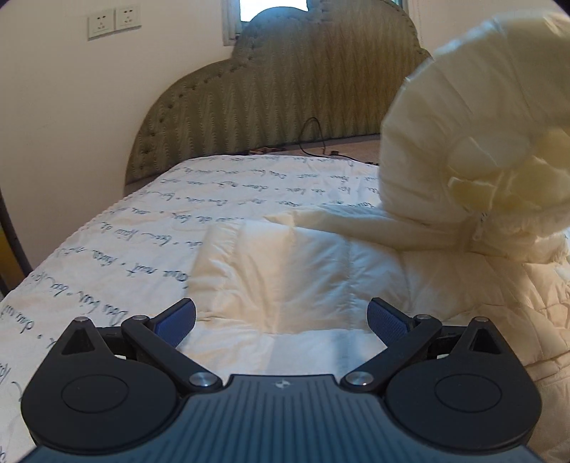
- Camera distance of the cream quilted puffer jacket near x=302, y=270? Answer in centimetres. Reply in plain English.
- As far as I can tell, the cream quilted puffer jacket near x=302, y=270 is 21.7 cm from the camera.
- What's the straight distance from the cream quilted puffer jacket near x=302, y=270 over to the bed cover near x=149, y=227? Answer in centimetres. Reply in plain English.
- Between the cream quilted puffer jacket near x=302, y=270 and the bed cover near x=149, y=227, the distance is 25.4 cm.
- which is deeper the bed cover near x=149, y=227 or the spot at pixel x=254, y=88
Reply in plain English.
- In this photo, of the bed cover near x=149, y=227 and the spot at pixel x=254, y=88, the more distant one is the spot at pixel x=254, y=88.
- Let me know how far beyond the spot at pixel x=286, y=207 the spot at pixel x=252, y=71 sits along the viewing direction. Answer in centimetres. Reply in plain English.
- The spot at pixel x=252, y=71 is farther from the camera than the spot at pixel x=286, y=207 by 35.1 cm.
- Would you say the spot at pixel x=230, y=112 or the spot at pixel x=216, y=311 is farther from the camera? Reply in plain English.
- Of the spot at pixel x=230, y=112 and the spot at pixel x=216, y=311, the one farther from the camera is the spot at pixel x=230, y=112.
- How far is the spot at pixel x=345, y=339 from me, looking through this camera? Answer in centimetres. Reply in plain English.
- The depth at the spot at pixel x=345, y=339 is 16.3 cm.
- Estimate the distance between the camera and the spot at pixel x=277, y=60. Answer in centimetres. Reply in plain English.
- The estimated depth of the spot at pixel x=277, y=60 from the camera is 77.8 cm.
